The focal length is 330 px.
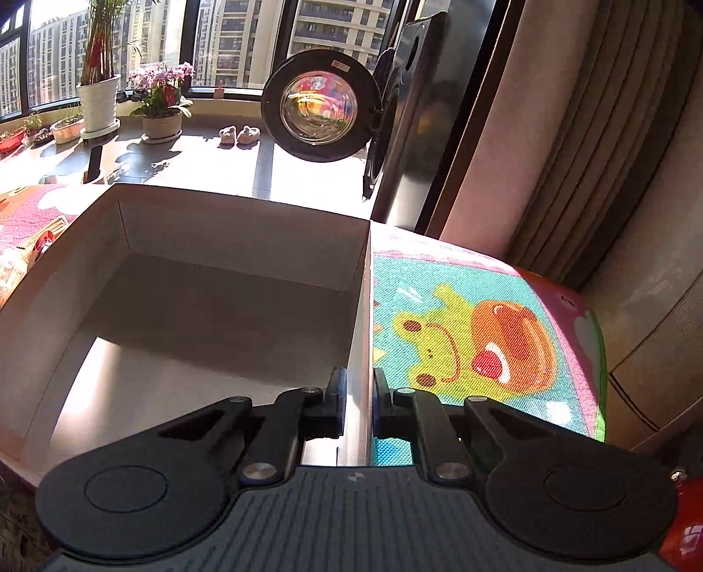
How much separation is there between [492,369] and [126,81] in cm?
271.9

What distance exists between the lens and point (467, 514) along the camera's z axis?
0.144ft

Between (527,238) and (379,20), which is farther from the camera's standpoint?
(379,20)

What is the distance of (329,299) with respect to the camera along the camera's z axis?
10.36 inches

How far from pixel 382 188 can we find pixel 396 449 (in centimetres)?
83.4

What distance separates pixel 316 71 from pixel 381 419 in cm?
137.1

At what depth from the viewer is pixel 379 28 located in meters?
1.613

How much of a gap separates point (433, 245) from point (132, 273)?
27.9cm

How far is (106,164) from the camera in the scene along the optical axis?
1.366m

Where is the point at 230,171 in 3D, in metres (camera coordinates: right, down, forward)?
(-0.630, -0.640, 1.476)

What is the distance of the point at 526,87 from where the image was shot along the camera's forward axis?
298 mm

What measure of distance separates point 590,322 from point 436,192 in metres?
0.327

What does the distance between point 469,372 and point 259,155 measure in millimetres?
1761

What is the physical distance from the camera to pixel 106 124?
1.521 meters

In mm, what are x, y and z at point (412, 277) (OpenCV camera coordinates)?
(49, -19, 282)

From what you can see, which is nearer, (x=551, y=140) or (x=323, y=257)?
(x=323, y=257)

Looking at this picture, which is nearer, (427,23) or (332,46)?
(427,23)

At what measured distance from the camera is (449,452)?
0.204ft

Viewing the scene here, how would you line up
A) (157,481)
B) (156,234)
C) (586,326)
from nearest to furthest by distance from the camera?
(157,481)
(156,234)
(586,326)

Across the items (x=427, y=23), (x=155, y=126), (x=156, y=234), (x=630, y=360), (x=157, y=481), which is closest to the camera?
(x=157, y=481)

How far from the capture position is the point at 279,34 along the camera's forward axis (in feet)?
5.032

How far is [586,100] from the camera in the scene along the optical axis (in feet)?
0.891

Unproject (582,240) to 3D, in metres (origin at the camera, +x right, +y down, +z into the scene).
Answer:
(0.355, -0.092, 0.422)
